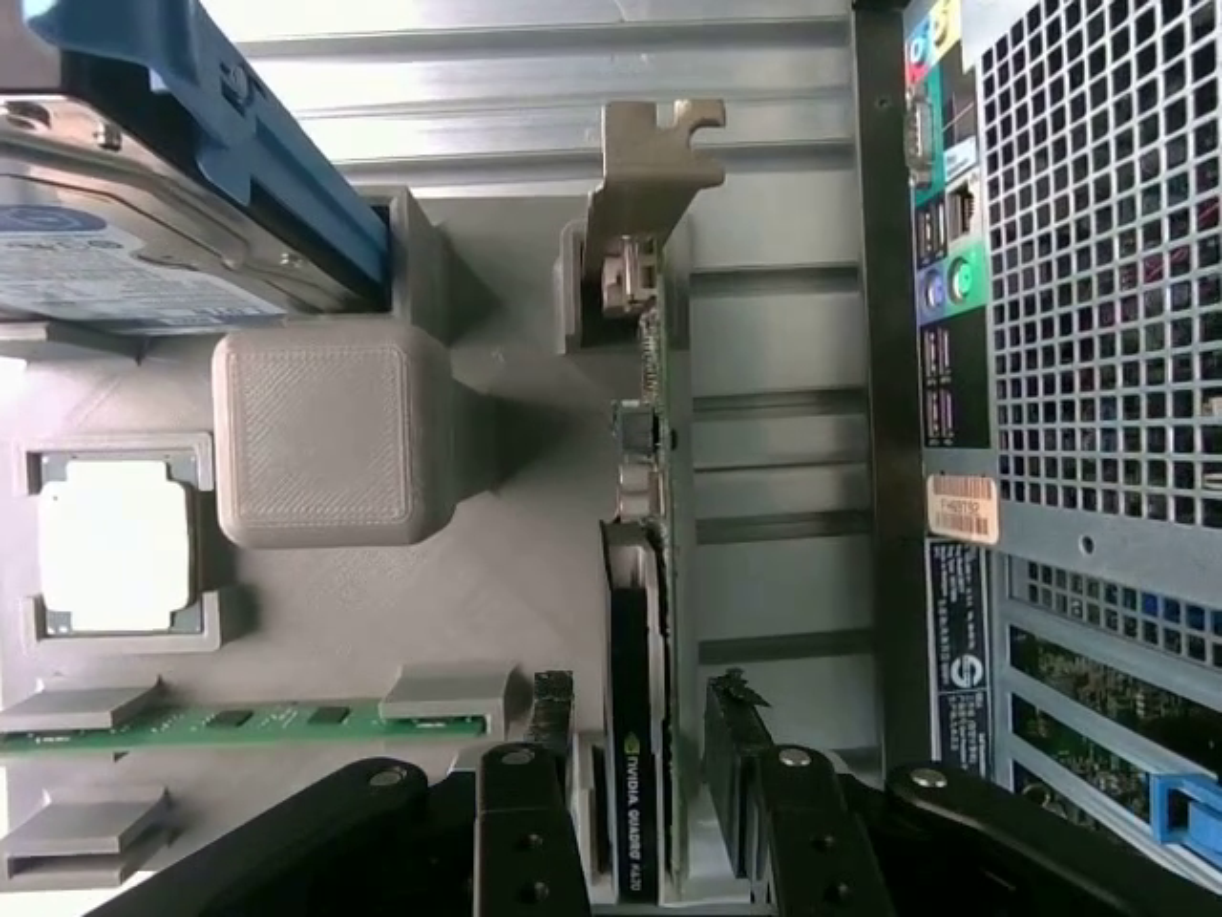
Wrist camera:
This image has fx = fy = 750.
Does a 0.06 m opening suffice to grasp the raised grey block across its width? (Y/N) Answer: Y
What is the Euclidean distance between the square processor at (115, 547) and the green memory stick at (251, 721) (metres)? Just the number. Answer: 0.064
What's the distance from my viewpoint to the silvery end bracket (metres)? Just the number. Answer: 0.116
What distance separates the raised grey block at (316, 430) from the blue-railed hard drive at (134, 249) (metres)? Just the number. Answer: 0.074
How far are the grey holder at (516, 574) and the gpu at (632, 633) from each other (metres)? Just the number. Answer: 0.083
